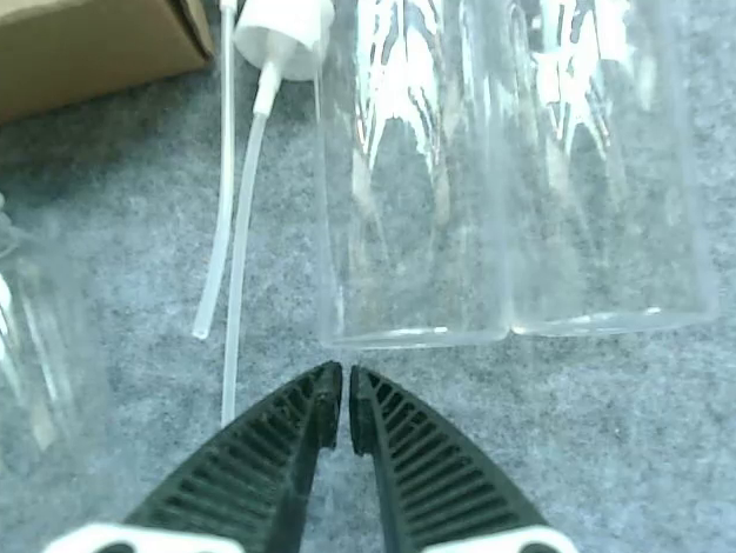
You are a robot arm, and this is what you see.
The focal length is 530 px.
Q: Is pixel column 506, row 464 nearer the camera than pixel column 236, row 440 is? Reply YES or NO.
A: NO
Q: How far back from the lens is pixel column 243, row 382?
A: 138 mm
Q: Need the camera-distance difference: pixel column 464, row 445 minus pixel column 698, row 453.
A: -33 mm
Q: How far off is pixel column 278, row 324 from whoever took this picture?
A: 140 mm
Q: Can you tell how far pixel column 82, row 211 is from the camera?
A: 147 mm
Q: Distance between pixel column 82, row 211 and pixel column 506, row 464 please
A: 130 mm
